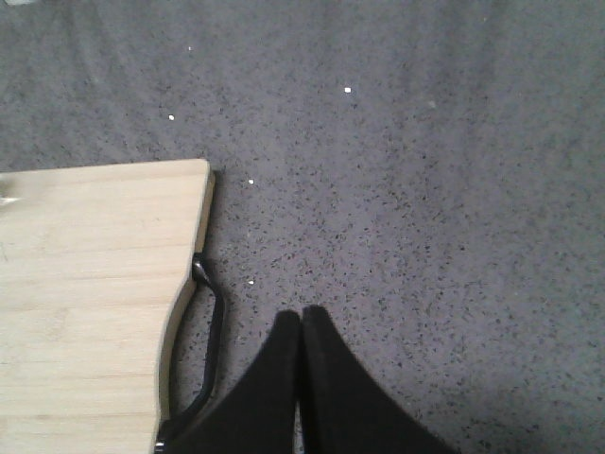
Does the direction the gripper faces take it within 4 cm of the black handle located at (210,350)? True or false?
False.
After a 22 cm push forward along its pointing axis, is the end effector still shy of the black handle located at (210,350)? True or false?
False.
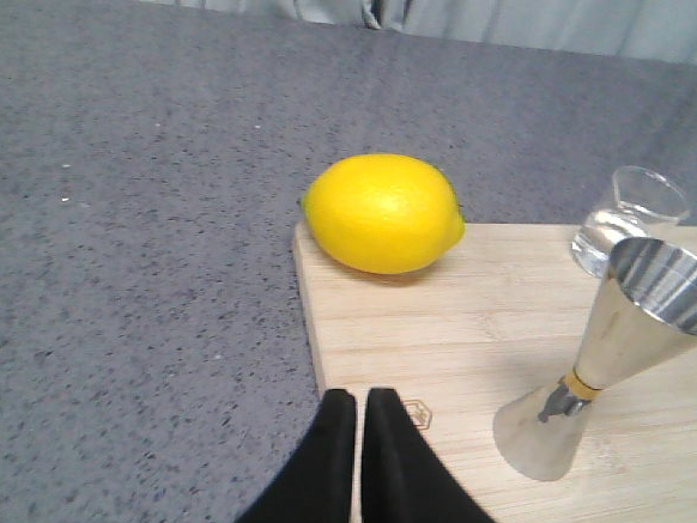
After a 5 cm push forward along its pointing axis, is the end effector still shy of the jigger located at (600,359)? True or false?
True.
